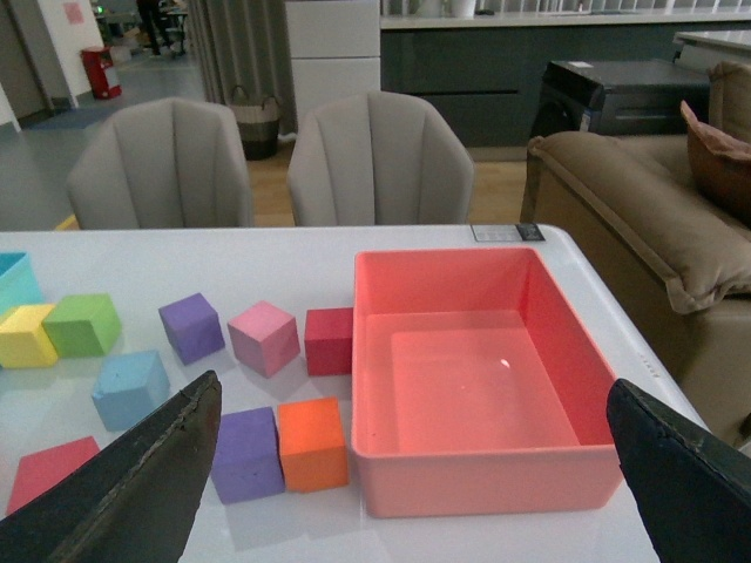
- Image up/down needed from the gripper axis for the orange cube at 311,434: Down.
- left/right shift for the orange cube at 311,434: Left: 6.9 cm.
